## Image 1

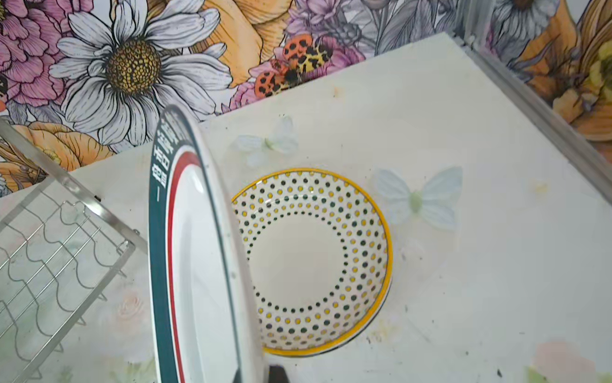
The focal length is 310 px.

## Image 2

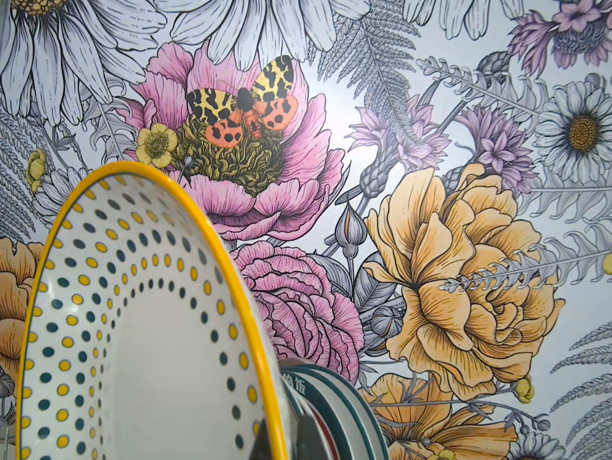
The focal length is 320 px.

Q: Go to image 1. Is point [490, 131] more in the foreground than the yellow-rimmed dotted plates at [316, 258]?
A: No
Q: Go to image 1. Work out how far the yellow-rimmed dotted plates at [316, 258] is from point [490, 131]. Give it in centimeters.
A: About 29.8 cm
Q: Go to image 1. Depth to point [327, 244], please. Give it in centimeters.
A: About 37.7 cm
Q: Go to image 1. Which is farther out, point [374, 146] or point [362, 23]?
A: Point [362, 23]
